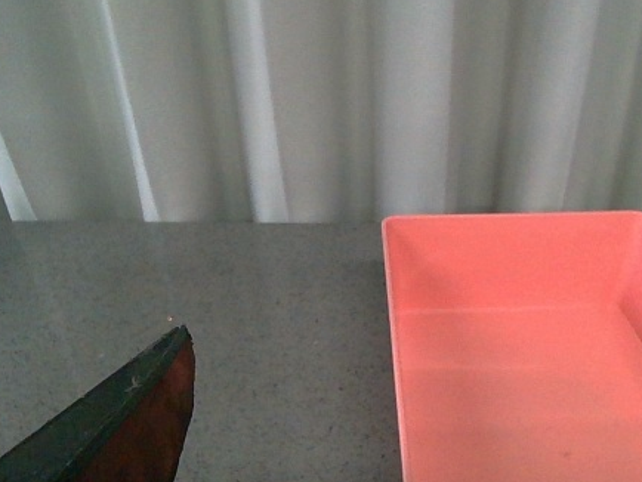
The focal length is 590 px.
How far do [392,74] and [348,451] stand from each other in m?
0.40

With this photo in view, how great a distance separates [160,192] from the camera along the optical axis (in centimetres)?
73.9

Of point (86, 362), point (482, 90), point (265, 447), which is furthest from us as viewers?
point (482, 90)

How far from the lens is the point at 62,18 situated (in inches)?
26.45

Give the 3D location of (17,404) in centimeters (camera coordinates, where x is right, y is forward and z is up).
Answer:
(-24.7, 51.2, -13.3)

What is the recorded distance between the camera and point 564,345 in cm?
52.0

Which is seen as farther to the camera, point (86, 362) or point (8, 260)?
point (8, 260)

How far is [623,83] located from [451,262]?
0.30 m

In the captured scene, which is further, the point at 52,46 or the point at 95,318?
the point at 52,46

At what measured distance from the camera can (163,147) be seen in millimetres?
710

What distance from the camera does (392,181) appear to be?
28.23 inches

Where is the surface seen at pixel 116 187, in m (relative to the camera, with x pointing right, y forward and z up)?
(-0.263, 0.787, 0.071)

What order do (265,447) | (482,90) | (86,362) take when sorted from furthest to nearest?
(482,90) > (86,362) > (265,447)

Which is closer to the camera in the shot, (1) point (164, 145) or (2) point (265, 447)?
(2) point (265, 447)

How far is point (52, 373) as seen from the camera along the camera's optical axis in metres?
0.54

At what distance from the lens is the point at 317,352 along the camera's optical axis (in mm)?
539

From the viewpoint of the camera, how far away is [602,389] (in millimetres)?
473

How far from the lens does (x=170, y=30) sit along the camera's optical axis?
646 mm

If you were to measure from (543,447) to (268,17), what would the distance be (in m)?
0.47

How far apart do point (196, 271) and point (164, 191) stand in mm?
134

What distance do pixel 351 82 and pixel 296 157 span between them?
0.11 meters

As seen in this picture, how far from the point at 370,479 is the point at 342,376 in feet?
0.34

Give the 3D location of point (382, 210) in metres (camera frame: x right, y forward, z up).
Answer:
(0.079, 0.751, 0.039)
